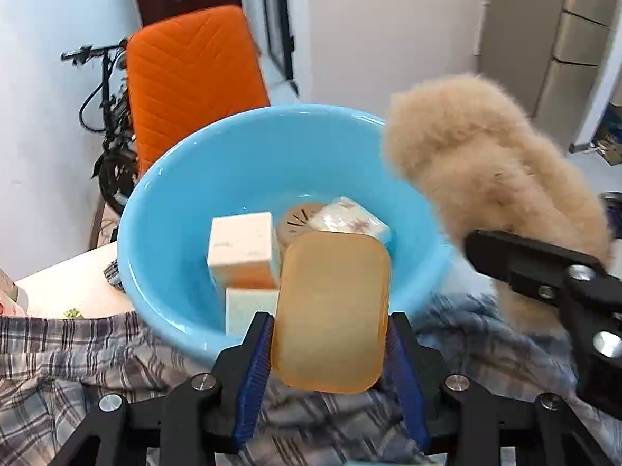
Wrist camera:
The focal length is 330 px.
Would the tan soap bar at pixel (x=328, y=343) go between two walls 0.1 m apart?
Yes.
Tell me the actual length of the tan soap bar at pixel (x=328, y=343).
I'd guess 0.061 m.
